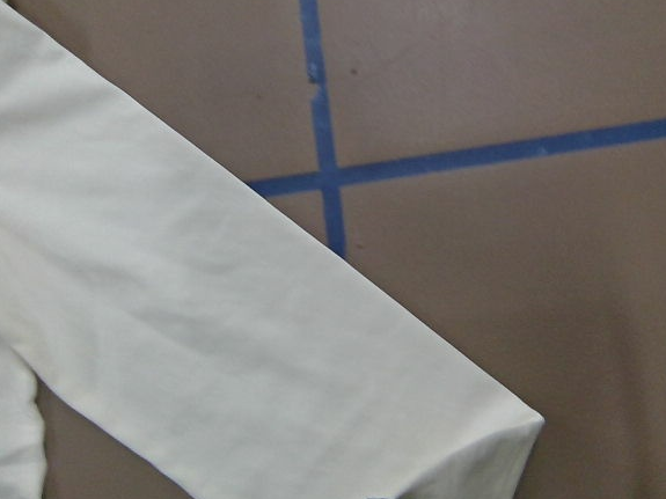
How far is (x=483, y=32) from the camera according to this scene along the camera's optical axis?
11.22 inches

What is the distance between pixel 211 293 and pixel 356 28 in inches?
6.53

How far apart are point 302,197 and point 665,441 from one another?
21.2 centimetres

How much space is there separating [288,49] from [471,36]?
10.1cm

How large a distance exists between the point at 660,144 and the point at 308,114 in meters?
0.182

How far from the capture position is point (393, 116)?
11.27 inches

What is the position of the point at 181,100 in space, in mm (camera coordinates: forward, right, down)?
(305, -86, -85)

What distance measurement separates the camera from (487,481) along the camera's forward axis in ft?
0.820

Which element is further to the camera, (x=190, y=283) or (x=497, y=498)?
(x=190, y=283)

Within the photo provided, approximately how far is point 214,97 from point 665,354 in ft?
0.878

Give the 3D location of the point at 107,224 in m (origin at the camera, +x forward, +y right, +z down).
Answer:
(0.300, -0.125, -0.014)

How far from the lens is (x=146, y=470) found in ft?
0.920

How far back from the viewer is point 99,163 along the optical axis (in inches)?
12.05

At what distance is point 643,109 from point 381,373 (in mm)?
189

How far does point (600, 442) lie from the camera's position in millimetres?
251

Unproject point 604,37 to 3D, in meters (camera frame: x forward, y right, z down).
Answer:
(0.275, 0.142, -0.111)

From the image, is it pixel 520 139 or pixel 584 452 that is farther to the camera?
pixel 520 139

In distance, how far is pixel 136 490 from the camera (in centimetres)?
28.0

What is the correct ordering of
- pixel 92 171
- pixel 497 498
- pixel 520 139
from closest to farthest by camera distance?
1. pixel 497 498
2. pixel 520 139
3. pixel 92 171

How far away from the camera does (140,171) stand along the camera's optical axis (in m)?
0.302

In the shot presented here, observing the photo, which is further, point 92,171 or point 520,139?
point 92,171

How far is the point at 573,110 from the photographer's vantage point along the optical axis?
27.3 centimetres

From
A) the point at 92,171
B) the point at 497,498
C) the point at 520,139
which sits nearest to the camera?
the point at 497,498
